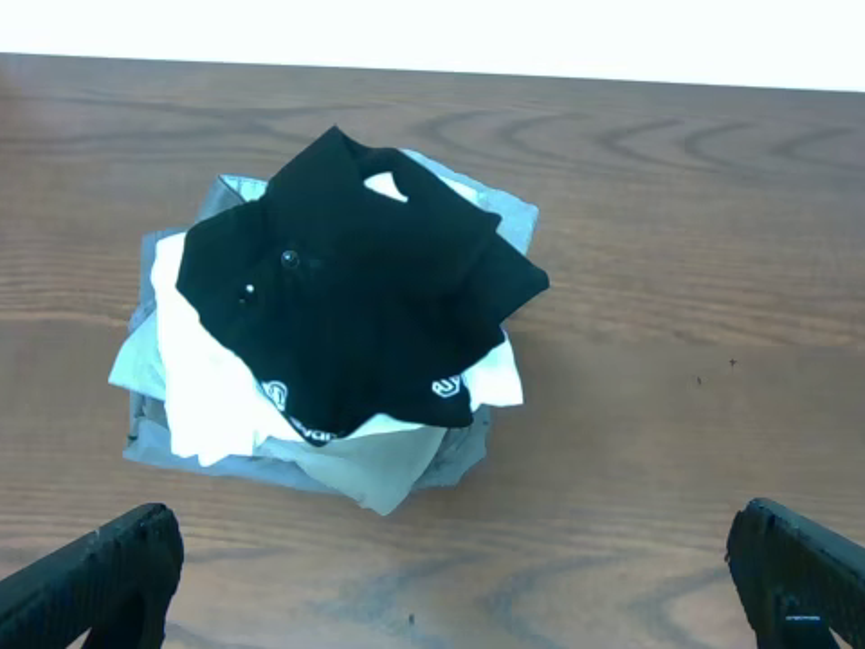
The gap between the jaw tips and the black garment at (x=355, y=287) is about 0.288 metres.
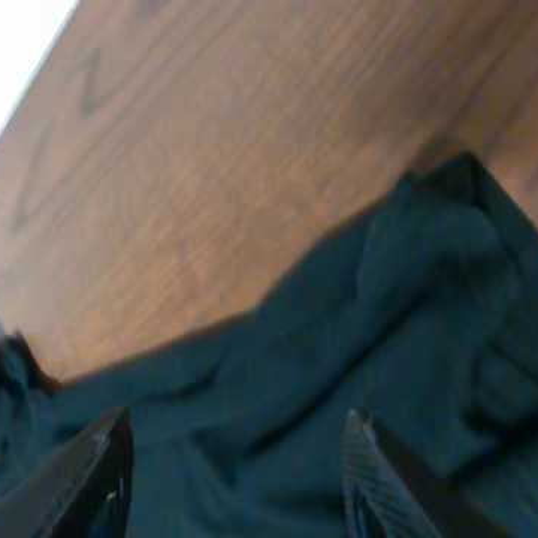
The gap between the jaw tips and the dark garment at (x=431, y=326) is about 0.140 metres.
